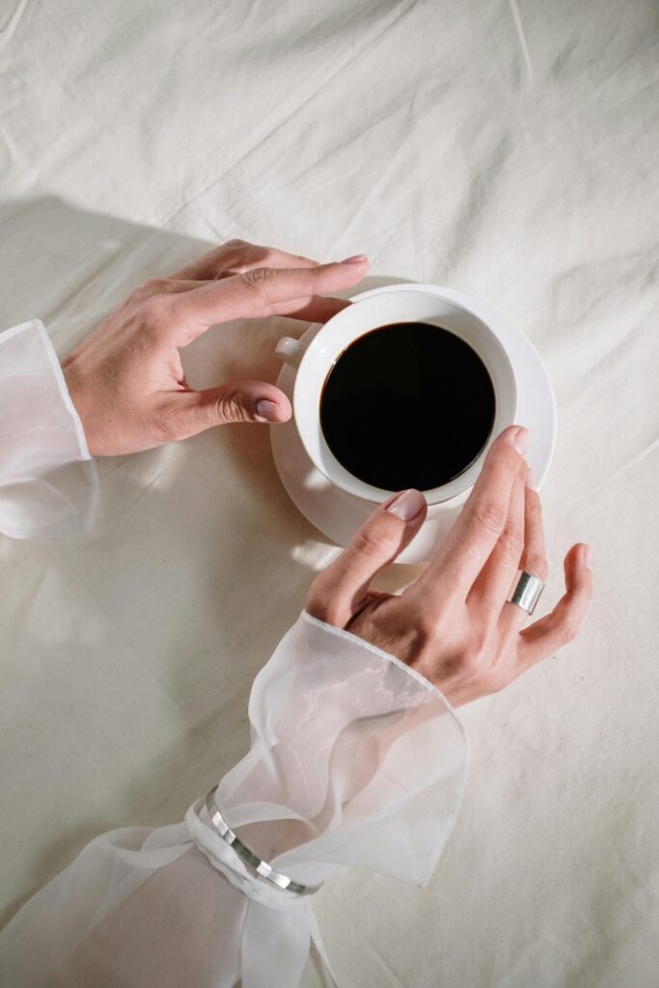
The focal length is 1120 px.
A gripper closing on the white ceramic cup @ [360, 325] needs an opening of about 10.0 centimeters.
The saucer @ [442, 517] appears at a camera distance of 52.5 centimeters.
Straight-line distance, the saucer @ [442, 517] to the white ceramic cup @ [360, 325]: 9.8 centimeters.
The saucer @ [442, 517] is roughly 13.4 centimeters across.
